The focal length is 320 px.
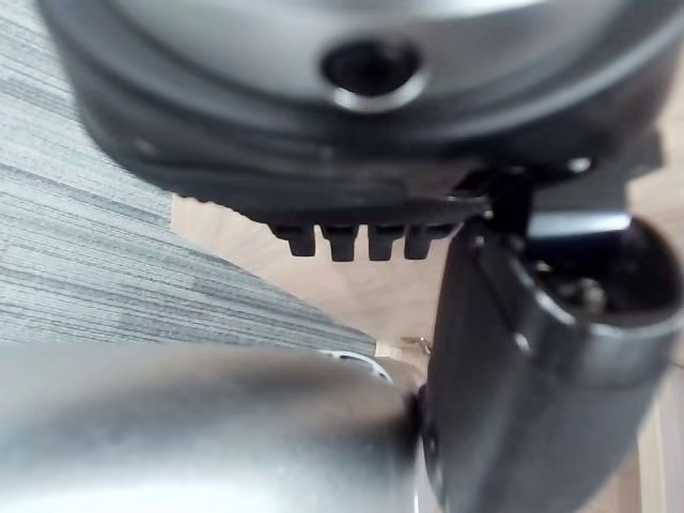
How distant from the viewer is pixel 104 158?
50.5cm

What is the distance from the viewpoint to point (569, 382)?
4.5 centimetres

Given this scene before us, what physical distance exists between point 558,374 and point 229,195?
0.209 feet

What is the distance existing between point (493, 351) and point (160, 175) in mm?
65

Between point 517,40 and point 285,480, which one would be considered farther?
point 285,480

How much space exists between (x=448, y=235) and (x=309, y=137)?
0.058 meters

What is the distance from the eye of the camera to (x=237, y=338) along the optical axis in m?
0.563

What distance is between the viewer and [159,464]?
63mm

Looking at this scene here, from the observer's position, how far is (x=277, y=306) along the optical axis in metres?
0.607

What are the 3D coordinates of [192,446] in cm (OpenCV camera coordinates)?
(-3.5, 3.6, 6.8)

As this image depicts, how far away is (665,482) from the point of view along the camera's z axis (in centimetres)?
28.3

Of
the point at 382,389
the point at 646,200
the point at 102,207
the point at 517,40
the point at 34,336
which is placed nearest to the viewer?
the point at 517,40

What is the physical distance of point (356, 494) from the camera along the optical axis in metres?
0.071

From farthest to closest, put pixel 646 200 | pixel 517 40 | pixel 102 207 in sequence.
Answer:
pixel 102 207 → pixel 646 200 → pixel 517 40

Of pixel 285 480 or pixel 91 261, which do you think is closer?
pixel 285 480

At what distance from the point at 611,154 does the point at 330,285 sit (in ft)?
1.378

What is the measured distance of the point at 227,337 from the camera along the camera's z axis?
55.5 cm

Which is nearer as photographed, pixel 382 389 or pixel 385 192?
pixel 385 192

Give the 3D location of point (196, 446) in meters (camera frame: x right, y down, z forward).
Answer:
(-0.034, 0.036, 0.068)

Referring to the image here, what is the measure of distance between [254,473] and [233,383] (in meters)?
0.021

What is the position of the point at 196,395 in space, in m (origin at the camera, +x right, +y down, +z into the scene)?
(-0.038, 0.029, 0.077)

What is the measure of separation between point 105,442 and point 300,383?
0.041 m

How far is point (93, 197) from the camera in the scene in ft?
1.607
